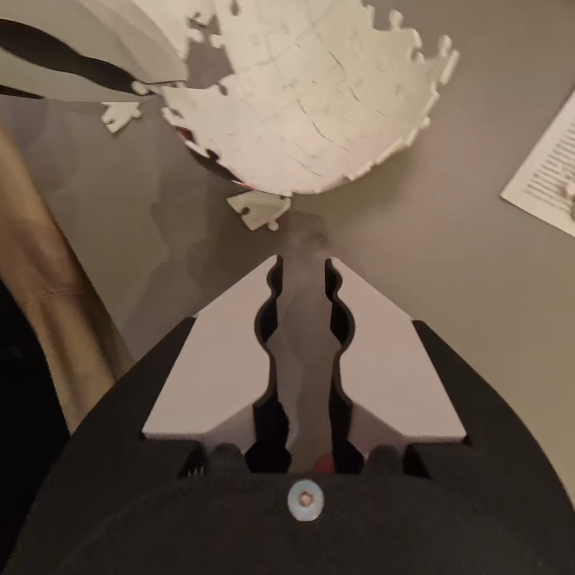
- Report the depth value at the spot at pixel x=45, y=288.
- 22.6 centimeters
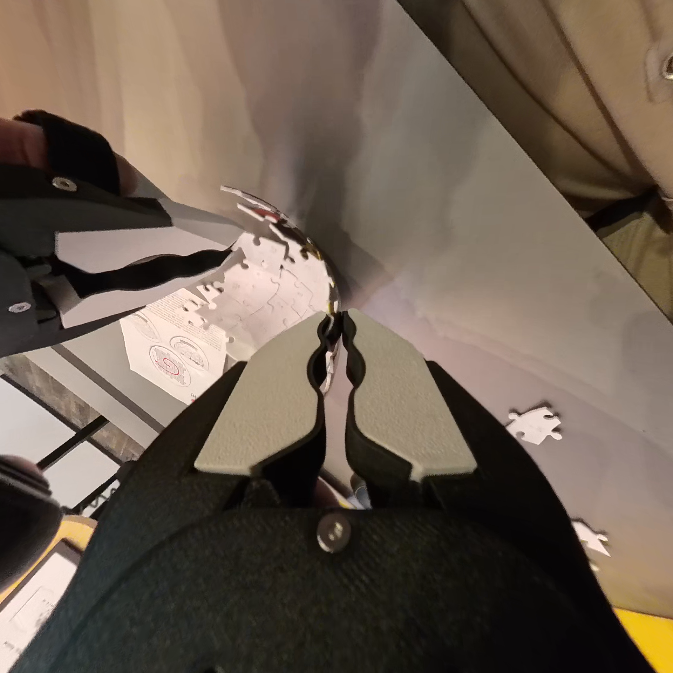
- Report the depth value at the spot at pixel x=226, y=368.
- 31.2 centimeters
